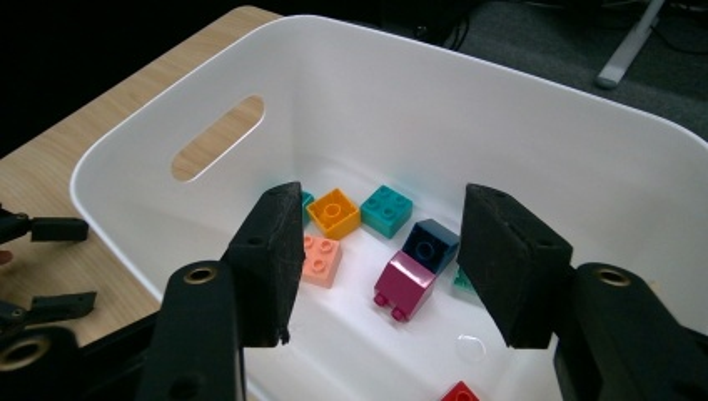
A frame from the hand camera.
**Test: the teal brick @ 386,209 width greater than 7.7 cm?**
Nope.

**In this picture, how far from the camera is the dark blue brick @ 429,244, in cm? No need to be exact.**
~26 cm.

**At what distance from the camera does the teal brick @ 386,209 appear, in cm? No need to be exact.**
~29 cm.

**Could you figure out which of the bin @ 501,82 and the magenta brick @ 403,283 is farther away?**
The magenta brick.

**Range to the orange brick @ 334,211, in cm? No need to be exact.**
~30 cm.

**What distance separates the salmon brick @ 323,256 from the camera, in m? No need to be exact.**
~0.27 m.

